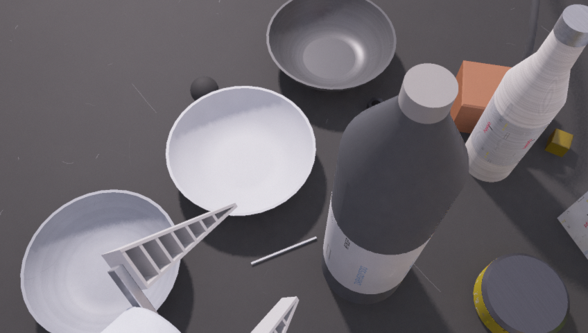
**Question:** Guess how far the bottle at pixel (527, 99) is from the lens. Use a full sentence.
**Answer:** From the viewpoint of this photo, the bottle at pixel (527, 99) is 48.3 centimetres away.

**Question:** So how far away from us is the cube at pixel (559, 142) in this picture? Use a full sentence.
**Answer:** The distance between the lens and the cube at pixel (559, 142) is 61.2 centimetres.

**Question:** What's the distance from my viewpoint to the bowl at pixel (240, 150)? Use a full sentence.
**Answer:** Relative to the camera, the bowl at pixel (240, 150) sits at a depth of 62.4 centimetres.

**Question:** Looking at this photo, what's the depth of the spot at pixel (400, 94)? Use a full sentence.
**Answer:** The distance from the camera to the spot at pixel (400, 94) comes out to 29.9 centimetres.

